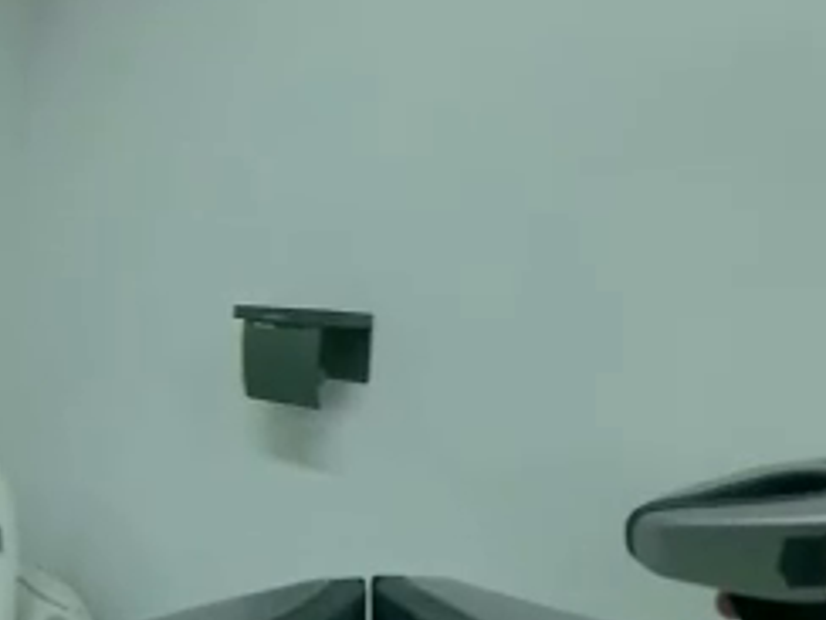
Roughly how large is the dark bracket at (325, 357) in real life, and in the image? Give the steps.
True size ≈ 18.2 cm
Endpoints: (242, 357), (370, 357)
Apparent size = 370 - 242 = 128 px
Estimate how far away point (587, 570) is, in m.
0.564
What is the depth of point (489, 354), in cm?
64.2
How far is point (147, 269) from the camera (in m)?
0.950
